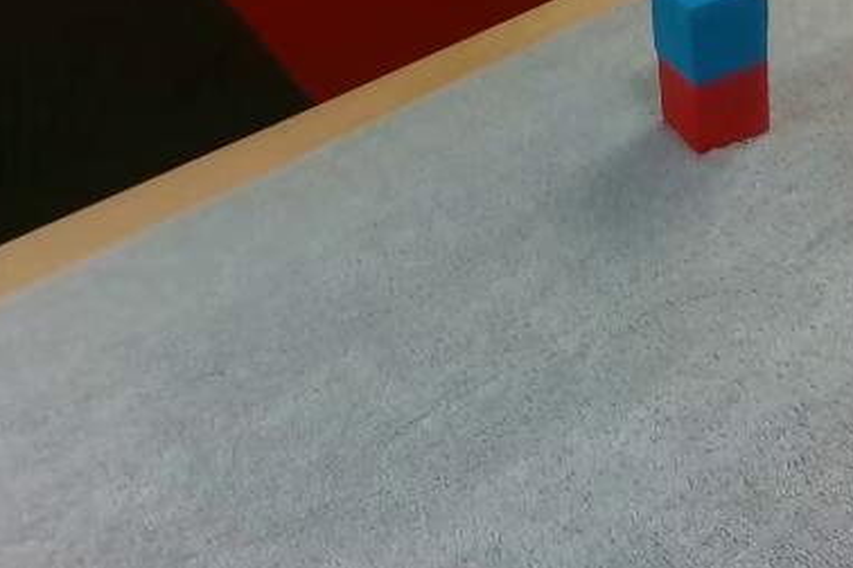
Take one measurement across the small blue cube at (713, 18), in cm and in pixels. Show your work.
Physical span ≈ 5.1 cm
Endpoints: (653, 23), (765, 14)
Span in pixels = √((765 − 653)² + (23 − 14)²) = 112 px
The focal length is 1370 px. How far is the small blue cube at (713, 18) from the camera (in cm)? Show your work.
Depth = focal length × physical span / span in pixels = 1370 × 5.1 / 112 = 62.4 cm
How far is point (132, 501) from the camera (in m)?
0.510
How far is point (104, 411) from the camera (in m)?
0.549
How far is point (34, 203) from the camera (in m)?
0.929
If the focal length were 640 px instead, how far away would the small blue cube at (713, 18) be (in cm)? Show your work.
Depth = focal length × physical span / span in pixels = 640 × 5.1 / 112 = 29.1 cm
